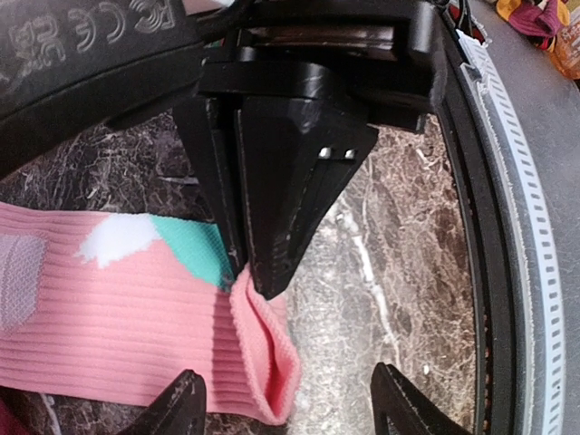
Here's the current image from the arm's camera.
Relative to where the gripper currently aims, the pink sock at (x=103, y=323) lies 0.07 m to the left and 0.01 m up.
